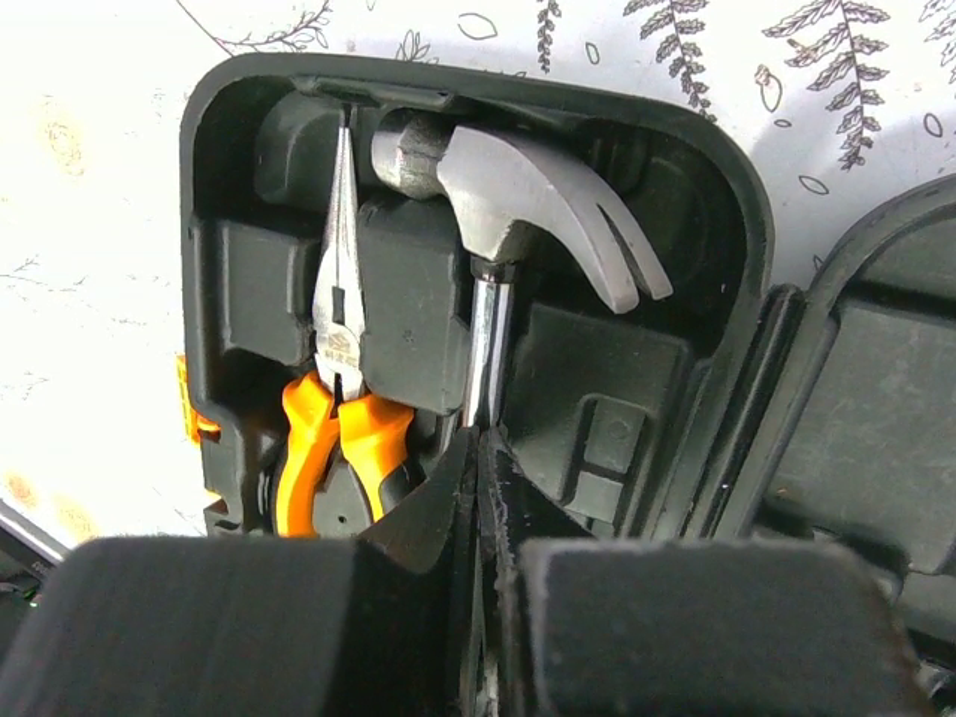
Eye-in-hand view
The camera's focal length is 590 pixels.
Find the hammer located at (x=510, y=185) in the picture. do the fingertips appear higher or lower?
In the picture, the fingertips appear lower than the hammer located at (x=510, y=185).
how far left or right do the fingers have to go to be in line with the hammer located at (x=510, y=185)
Maybe 6 mm to the right.
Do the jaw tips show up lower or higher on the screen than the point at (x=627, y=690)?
In the photo, the jaw tips appear higher than the point at (x=627, y=690).
